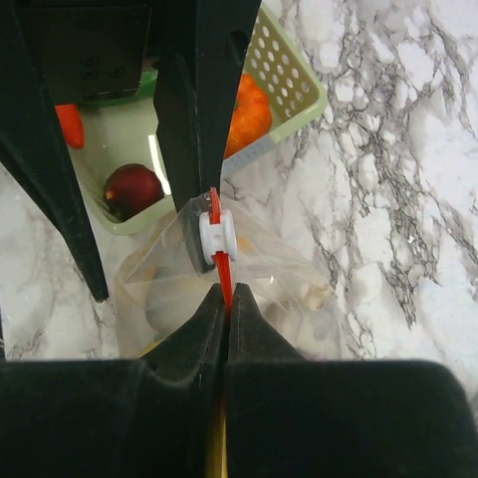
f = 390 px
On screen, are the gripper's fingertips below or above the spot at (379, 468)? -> above
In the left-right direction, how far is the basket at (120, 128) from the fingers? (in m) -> 0.113 left
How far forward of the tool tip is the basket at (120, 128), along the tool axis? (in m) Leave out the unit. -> 0.239
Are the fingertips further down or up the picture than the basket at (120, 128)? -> down
